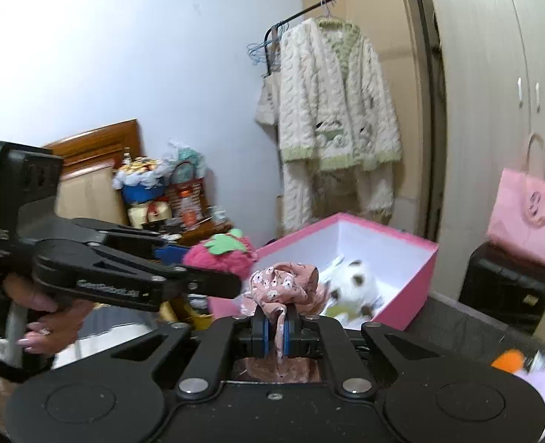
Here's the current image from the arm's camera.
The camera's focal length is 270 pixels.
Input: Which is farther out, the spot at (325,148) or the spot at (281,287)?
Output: The spot at (325,148), by depth.
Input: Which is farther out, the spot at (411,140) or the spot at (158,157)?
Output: The spot at (158,157), by depth.
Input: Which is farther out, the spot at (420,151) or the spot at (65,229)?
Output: The spot at (420,151), by depth.
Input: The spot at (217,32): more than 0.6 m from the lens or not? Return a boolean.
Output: true
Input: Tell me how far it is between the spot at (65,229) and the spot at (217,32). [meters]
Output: Straight line: 1.519 m.
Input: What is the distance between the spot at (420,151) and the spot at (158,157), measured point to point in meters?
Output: Just about 1.266 m.
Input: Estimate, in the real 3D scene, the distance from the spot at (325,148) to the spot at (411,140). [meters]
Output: Just about 0.457 m.
